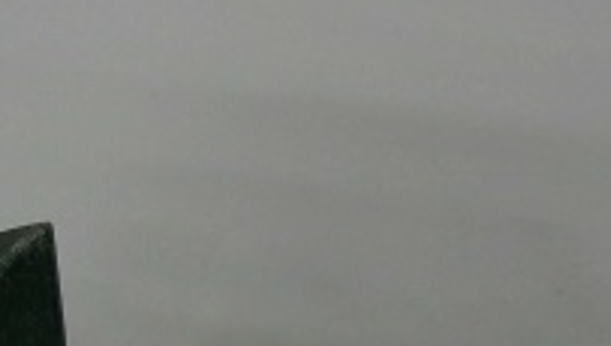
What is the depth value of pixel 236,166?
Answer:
155 mm
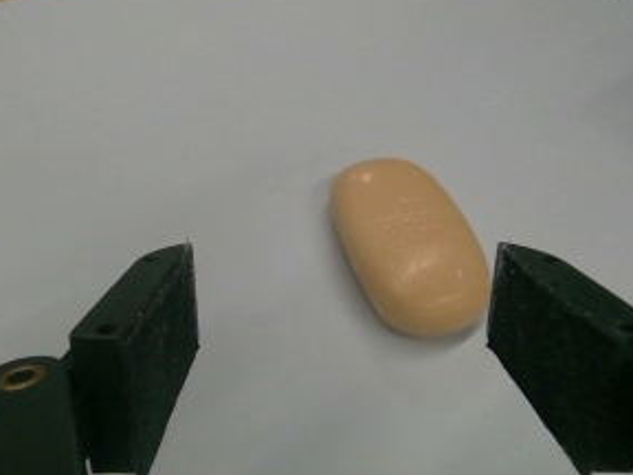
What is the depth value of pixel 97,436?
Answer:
69 mm
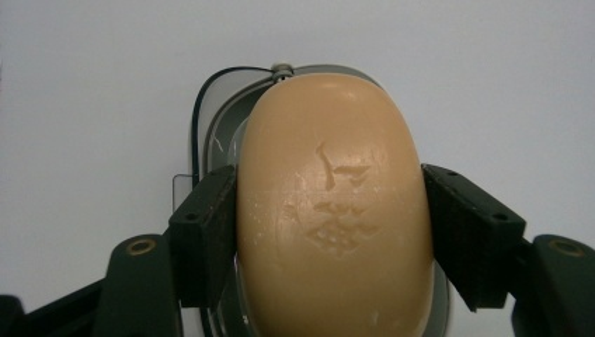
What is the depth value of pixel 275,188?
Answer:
81 mm
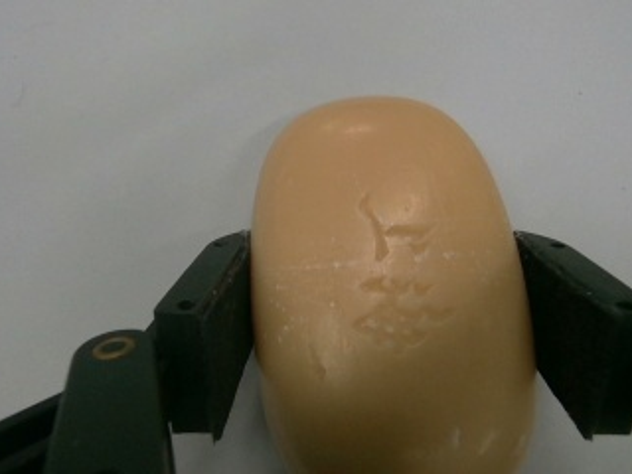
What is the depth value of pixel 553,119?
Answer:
121 mm
